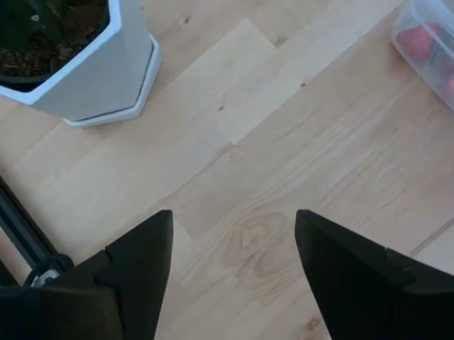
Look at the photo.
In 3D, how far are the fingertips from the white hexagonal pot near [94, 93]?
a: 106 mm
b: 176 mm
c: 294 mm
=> b
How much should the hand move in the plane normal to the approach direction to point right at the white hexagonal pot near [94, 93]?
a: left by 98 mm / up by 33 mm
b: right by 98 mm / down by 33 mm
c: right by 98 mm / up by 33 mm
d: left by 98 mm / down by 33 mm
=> a
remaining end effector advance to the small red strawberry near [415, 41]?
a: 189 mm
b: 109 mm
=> a
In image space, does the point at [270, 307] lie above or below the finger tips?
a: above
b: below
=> b
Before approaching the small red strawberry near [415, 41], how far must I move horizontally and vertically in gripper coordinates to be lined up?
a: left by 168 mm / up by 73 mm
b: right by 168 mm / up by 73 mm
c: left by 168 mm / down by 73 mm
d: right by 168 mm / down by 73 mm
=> b
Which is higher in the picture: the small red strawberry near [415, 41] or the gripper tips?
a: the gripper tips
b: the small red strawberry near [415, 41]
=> b
